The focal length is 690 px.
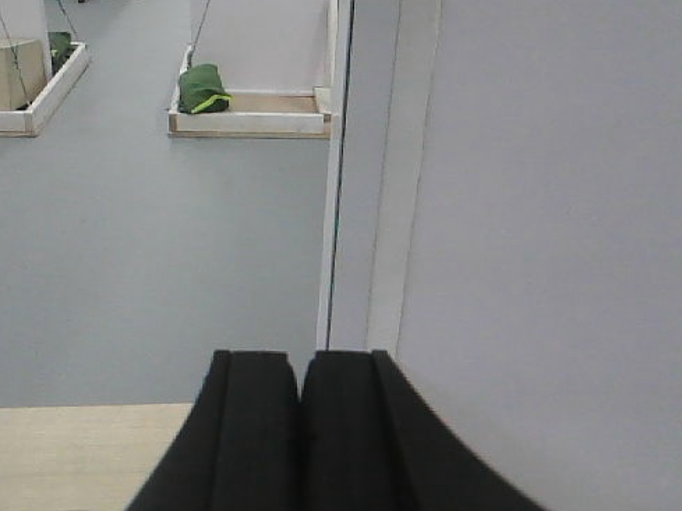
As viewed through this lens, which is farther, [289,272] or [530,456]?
[289,272]

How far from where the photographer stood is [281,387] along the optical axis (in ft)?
0.339

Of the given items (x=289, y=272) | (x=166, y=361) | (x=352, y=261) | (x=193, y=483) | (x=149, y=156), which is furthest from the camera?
(x=149, y=156)

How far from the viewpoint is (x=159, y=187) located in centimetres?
229.2

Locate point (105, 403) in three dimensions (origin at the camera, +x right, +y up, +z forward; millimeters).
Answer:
(-471, -296, 1384)

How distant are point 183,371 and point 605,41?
46.73 inches

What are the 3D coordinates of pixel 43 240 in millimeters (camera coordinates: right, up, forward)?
(-845, 43, 1936)

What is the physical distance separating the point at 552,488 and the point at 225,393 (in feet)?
2.286

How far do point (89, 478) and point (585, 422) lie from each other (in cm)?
88.2

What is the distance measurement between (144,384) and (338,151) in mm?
1044

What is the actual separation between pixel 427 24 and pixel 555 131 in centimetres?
13.6

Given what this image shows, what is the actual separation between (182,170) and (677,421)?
78.64 inches

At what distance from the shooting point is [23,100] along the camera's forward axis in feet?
8.960

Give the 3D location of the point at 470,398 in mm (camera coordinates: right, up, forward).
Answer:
(119, -132, 655)

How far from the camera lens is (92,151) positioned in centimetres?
253.4

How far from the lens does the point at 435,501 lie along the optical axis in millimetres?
77

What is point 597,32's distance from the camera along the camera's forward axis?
0.501 m

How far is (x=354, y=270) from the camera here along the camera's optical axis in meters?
0.568

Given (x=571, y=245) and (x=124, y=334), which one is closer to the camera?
(x=571, y=245)

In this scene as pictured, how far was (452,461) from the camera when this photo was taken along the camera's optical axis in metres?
0.086

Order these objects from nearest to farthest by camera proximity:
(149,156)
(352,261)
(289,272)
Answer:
(352,261), (289,272), (149,156)

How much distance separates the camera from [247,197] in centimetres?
227.4

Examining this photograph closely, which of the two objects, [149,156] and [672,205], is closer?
[672,205]
